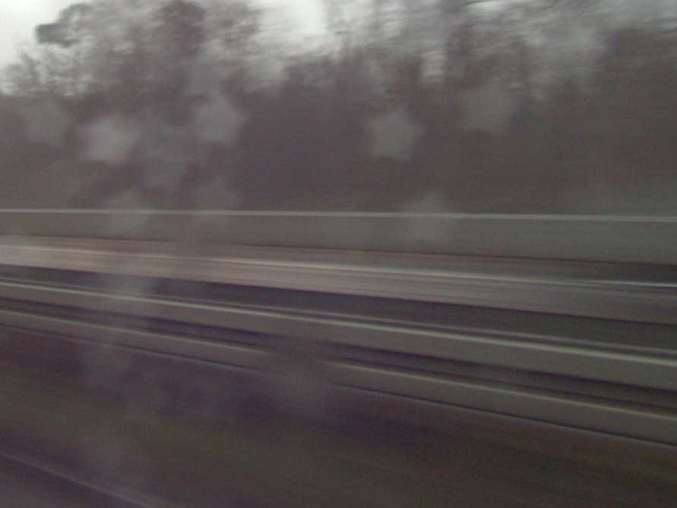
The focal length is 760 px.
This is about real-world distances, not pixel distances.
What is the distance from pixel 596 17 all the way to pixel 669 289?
31461mm

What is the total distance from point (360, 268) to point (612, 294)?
44.8 inches

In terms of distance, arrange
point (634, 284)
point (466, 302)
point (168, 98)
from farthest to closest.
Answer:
1. point (168, 98)
2. point (466, 302)
3. point (634, 284)

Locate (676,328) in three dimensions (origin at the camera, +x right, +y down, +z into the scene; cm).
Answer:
(148, 31, 388)

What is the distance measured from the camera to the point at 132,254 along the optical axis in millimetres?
4660

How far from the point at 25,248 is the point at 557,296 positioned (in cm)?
354

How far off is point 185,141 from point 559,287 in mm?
2203

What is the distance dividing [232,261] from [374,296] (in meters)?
0.83

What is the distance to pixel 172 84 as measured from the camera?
47876 mm

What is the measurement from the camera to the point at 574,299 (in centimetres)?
351

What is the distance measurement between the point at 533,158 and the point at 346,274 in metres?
1.12

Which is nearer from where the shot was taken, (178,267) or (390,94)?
(178,267)

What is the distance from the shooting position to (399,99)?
3960cm

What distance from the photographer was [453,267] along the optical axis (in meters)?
3.72

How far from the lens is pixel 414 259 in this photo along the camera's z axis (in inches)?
151

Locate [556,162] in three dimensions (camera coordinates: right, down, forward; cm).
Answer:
(91, -39, 354)

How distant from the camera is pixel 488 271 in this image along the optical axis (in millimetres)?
3728

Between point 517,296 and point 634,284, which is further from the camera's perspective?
point 517,296

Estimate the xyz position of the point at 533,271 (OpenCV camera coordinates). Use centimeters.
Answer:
(82, 6, 359)

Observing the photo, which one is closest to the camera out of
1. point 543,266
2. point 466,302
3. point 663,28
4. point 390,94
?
point 543,266

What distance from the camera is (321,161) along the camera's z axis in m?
3.99

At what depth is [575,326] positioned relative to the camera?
3.78 metres

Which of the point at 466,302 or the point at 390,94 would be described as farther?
the point at 390,94
